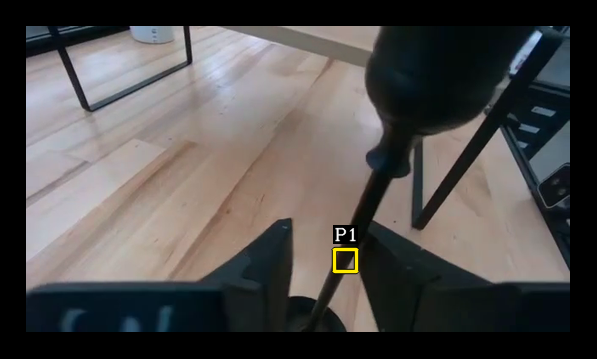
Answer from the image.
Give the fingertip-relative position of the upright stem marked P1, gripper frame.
right 0.5 centimetres, then down 0.2 centimetres, then back 1.7 centimetres
